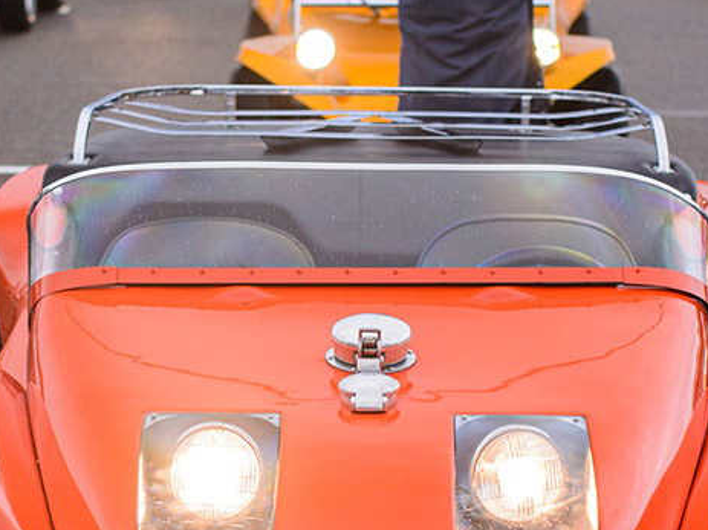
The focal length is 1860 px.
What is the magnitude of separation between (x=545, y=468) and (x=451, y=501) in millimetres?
173

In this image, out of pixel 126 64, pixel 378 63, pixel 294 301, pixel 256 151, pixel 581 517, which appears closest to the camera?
pixel 581 517

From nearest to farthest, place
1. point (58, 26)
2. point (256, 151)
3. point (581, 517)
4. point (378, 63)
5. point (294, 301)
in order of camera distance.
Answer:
point (581, 517), point (294, 301), point (256, 151), point (378, 63), point (58, 26)

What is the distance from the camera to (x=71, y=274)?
3.49m

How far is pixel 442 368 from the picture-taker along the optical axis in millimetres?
3205

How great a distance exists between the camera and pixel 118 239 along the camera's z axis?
3.60 metres

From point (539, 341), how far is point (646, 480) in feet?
1.29

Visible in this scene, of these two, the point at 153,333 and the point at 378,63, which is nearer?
the point at 153,333

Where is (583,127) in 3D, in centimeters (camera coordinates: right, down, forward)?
(56, -34, 460)

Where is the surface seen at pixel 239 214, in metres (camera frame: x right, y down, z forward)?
(-0.23, -0.10, 3.67)

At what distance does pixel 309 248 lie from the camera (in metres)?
3.62

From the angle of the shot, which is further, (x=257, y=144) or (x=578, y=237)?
(x=257, y=144)

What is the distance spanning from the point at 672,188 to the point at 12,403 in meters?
1.33

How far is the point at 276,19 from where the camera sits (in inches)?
403

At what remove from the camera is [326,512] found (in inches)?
113

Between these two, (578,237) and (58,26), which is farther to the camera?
(58,26)

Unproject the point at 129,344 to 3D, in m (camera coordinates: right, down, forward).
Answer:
(-0.40, 0.14, 3.29)

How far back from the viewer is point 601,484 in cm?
295

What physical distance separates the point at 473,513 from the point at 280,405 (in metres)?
0.40

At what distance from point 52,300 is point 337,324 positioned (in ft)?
1.92

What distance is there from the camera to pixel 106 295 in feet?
11.3

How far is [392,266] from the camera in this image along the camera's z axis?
3.56 m

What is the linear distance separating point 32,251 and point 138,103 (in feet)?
3.59
